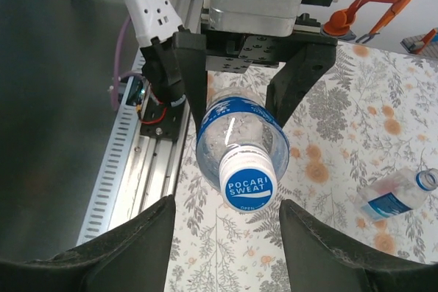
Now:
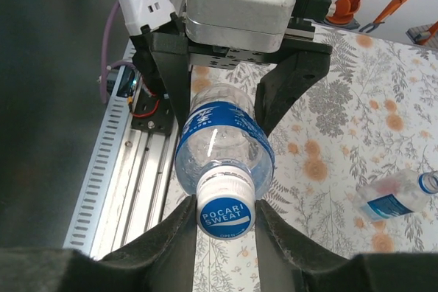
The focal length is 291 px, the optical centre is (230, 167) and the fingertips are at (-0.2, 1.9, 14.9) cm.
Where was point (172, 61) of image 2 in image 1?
[192, 57]
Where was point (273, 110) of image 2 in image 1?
[284, 104]
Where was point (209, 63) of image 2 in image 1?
[222, 67]
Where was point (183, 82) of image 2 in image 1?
[201, 79]
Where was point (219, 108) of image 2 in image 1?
[235, 100]
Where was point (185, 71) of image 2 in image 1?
[203, 69]
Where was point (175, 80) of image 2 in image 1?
[194, 76]
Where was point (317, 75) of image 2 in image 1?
[325, 66]
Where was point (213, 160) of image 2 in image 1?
[233, 143]
